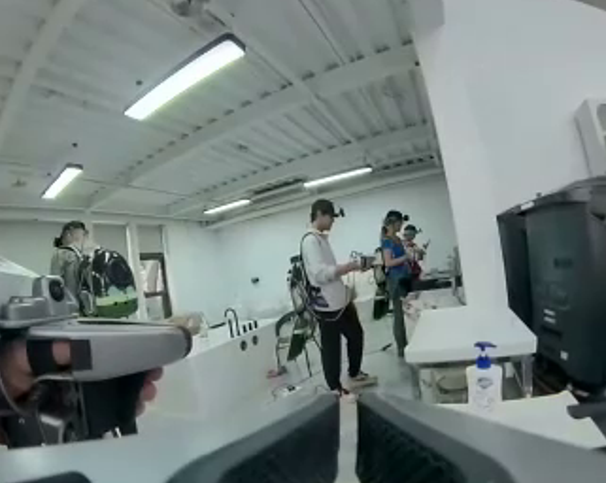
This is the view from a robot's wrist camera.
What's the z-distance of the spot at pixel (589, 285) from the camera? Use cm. approx. 81.6 centimeters
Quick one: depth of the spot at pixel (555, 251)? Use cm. approx. 101.6 centimeters
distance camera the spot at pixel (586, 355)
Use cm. approx. 80.5 centimeters
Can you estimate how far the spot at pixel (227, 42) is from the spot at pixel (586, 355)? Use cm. approx. 305.0 centimeters
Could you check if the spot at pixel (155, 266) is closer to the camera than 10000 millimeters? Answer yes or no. yes
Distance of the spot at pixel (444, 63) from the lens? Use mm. approx. 1697 millimeters
